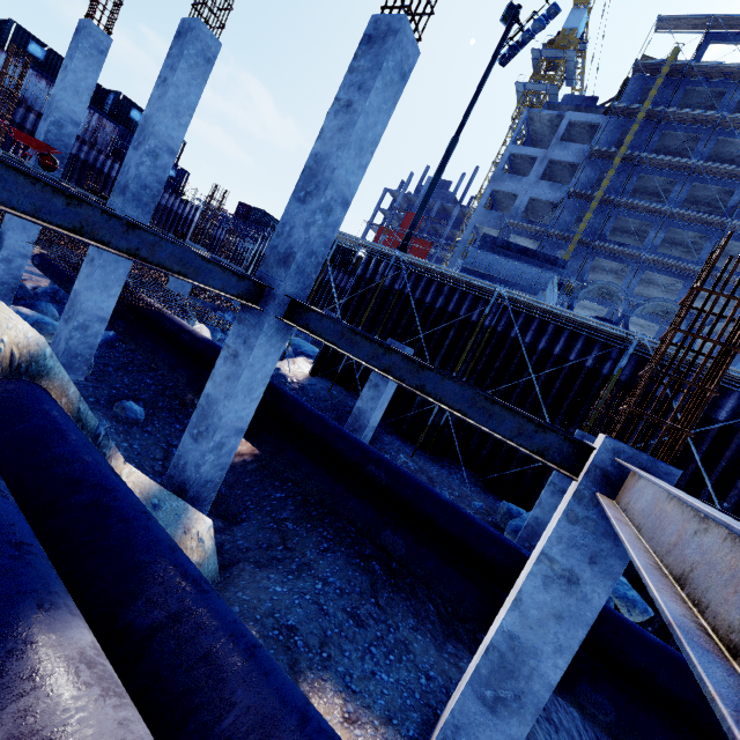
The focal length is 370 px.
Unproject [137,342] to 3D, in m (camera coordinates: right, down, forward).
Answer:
(-6.43, -0.75, 10.21)

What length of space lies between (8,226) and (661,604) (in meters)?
14.9

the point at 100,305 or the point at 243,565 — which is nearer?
the point at 243,565

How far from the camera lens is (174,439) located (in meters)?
9.62

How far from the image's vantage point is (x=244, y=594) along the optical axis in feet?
18.0

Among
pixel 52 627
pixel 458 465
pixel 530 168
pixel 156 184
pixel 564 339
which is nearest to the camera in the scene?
pixel 52 627

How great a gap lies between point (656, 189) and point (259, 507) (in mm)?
43760

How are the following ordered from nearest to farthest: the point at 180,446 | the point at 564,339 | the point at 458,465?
the point at 180,446 < the point at 564,339 < the point at 458,465

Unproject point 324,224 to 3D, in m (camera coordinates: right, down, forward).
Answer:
(-0.69, -2.18, 5.55)

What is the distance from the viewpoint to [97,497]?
10.1 ft

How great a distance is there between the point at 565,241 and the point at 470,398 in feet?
121

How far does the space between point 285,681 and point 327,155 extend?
5.92 metres

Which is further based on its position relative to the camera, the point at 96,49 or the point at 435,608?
the point at 96,49

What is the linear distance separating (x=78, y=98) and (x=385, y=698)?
15.1 m

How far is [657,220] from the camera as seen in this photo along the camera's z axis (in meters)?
31.7

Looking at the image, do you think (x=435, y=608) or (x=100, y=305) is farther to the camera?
(x=100, y=305)

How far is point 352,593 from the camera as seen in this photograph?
19.4 ft

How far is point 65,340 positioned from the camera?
802 cm

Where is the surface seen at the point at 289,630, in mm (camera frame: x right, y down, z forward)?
(-1088, 3529, 5008)

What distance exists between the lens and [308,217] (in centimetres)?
537

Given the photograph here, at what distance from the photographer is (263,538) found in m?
7.16

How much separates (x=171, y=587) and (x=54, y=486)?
4.68ft

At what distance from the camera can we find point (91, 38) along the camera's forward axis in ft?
32.2
